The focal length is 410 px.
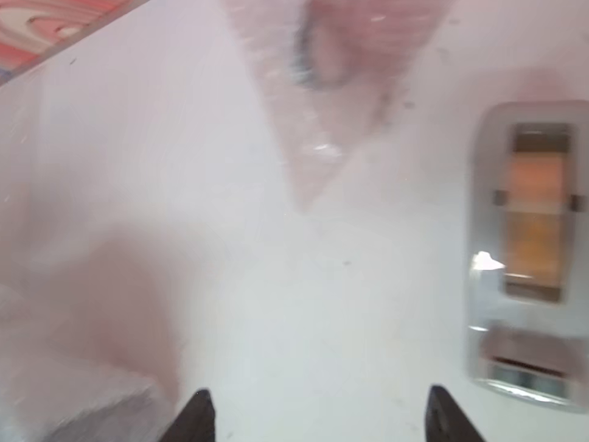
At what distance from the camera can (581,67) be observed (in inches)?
7.80

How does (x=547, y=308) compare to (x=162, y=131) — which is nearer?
(x=547, y=308)

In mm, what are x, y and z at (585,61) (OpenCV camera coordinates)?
(154, -78, 198)

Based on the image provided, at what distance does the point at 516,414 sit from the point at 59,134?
448 mm

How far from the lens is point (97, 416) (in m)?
0.238

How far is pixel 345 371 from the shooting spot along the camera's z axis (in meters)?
0.237

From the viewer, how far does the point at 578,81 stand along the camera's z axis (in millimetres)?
198

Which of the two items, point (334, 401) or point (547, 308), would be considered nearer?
point (547, 308)

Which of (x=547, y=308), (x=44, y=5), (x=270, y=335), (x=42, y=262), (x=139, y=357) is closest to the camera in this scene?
(x=547, y=308)

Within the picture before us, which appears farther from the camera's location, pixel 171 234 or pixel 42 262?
pixel 42 262

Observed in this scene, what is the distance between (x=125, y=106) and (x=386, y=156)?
262mm

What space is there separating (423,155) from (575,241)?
0.096 m

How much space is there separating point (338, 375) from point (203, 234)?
0.134 metres

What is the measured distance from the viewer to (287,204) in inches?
10.84

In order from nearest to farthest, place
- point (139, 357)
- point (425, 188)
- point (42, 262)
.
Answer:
point (425, 188)
point (139, 357)
point (42, 262)

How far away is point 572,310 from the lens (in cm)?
15.7

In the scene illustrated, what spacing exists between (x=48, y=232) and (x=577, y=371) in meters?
0.418

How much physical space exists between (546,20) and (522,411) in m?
0.192

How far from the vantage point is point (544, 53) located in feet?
0.685

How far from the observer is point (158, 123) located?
1.170ft

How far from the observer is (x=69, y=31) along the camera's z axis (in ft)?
1.601

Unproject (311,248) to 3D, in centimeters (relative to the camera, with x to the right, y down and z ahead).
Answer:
(1.1, 1.5, 26.1)

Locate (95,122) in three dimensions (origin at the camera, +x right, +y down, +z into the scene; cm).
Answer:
(-19.0, -9.0, 40.3)
